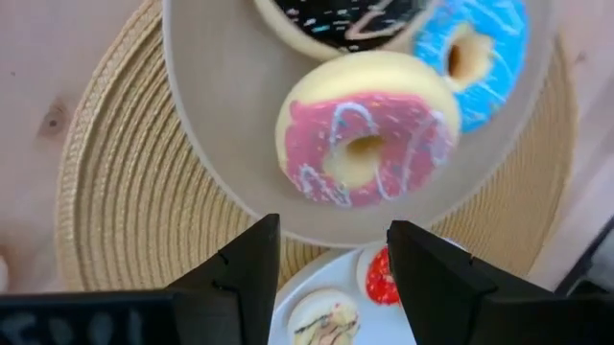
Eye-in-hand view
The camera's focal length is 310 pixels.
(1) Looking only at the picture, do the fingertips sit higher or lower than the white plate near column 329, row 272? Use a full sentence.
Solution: In the picture, the fingertips appear higher than the white plate near column 329, row 272.
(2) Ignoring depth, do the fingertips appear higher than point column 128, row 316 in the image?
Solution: Yes.
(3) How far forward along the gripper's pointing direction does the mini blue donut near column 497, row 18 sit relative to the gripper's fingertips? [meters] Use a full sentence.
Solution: The approach depth from the fingertips to the mini blue donut near column 497, row 18 is about 0.069 m.
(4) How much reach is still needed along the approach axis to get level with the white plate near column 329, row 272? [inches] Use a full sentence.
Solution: Looking down the gripper's axis, the fingertips are behind the white plate near column 329, row 272 by 2.5 in.
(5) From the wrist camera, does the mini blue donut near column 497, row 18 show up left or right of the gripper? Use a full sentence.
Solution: To center on the mini blue donut near column 497, row 18, the arm must translate right.
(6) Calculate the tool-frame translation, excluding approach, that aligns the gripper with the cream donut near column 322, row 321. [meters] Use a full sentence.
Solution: Aligning the claw with the cream donut near column 322, row 321 in the gripper frame takes 0.002 m left and 0.101 m down.
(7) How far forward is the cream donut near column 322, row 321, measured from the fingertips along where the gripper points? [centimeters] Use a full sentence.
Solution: Ignoring sideways offset, the cream donut near column 322, row 321 is ahead of the fingertips along the approach axis by 5.9 cm.
